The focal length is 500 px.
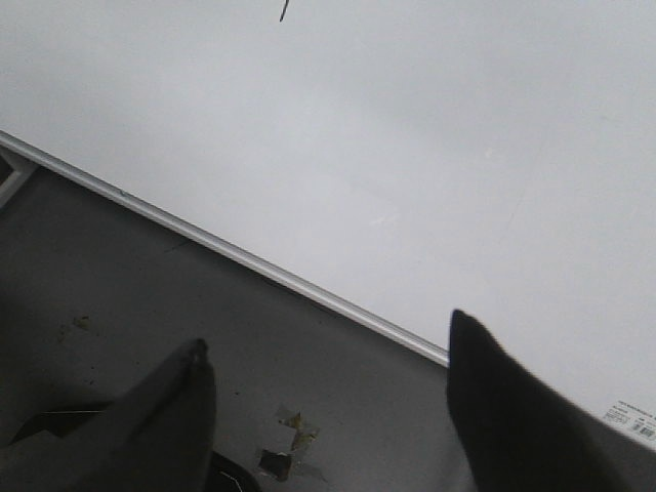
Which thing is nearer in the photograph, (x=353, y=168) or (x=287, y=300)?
(x=353, y=168)

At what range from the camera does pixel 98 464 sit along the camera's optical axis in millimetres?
67

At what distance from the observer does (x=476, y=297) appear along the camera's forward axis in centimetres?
43.8

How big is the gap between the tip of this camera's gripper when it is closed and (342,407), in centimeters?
106.6

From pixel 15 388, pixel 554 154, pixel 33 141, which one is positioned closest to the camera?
pixel 554 154

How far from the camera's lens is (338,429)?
110.2cm

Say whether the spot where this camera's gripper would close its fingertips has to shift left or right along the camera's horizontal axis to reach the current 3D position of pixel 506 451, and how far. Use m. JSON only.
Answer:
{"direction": "right", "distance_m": 0.027}

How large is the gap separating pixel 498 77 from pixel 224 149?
23.9 centimetres

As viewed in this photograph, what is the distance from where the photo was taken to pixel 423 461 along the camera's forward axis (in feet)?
3.568

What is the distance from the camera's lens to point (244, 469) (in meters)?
1.054

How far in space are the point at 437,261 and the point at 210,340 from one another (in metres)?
0.846

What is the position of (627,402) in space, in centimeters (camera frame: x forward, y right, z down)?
(43.6, 25.9, 14.4)

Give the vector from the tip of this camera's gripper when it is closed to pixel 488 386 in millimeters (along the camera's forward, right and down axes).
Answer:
(-25, 26, -4)

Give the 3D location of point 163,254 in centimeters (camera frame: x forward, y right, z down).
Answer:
(124.0, -39.6, 5.0)

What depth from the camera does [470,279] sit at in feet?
1.413

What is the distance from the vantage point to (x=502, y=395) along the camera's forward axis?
0.282ft

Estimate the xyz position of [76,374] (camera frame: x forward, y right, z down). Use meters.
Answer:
(1.125, -0.549, 0.310)

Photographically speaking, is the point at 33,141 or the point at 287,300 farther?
the point at 287,300

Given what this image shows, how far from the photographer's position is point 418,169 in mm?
400

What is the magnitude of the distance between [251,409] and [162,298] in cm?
33.4

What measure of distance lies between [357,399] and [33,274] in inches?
32.26

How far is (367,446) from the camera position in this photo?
1092mm

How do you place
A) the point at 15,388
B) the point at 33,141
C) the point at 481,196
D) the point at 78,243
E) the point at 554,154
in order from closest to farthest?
the point at 554,154 < the point at 481,196 < the point at 33,141 < the point at 15,388 < the point at 78,243

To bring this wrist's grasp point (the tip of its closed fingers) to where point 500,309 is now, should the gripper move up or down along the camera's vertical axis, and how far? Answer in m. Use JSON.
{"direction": "down", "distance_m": 0.032}

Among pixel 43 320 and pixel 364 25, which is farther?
pixel 43 320

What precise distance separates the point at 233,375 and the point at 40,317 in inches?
18.45

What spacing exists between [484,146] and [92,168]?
0.392 metres
